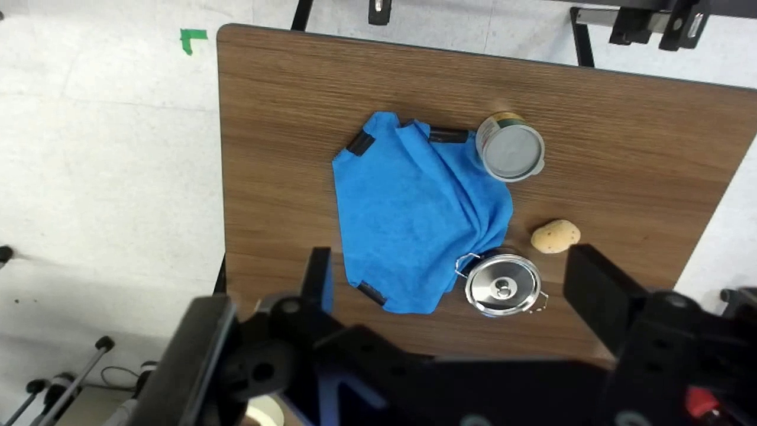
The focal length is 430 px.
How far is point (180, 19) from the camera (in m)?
1.176
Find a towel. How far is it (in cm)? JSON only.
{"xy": [424, 206], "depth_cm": 58.4}
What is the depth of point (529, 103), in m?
0.519
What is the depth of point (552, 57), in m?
1.122
